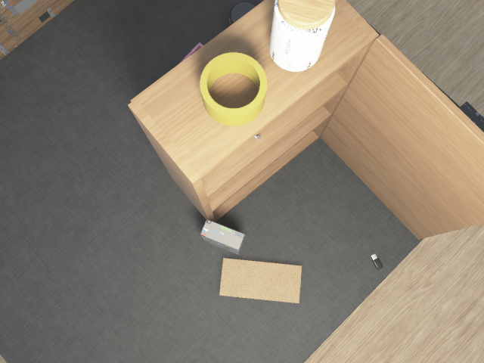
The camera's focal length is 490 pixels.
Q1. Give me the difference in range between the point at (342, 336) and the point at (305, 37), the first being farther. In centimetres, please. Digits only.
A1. 114.3

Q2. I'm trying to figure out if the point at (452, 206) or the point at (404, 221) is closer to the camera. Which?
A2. point at (452, 206)

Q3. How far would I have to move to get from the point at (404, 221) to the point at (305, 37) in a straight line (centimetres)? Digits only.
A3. 71.9

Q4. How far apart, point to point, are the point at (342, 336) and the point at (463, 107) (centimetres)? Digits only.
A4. 95.5

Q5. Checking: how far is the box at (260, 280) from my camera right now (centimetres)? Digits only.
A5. 118.1

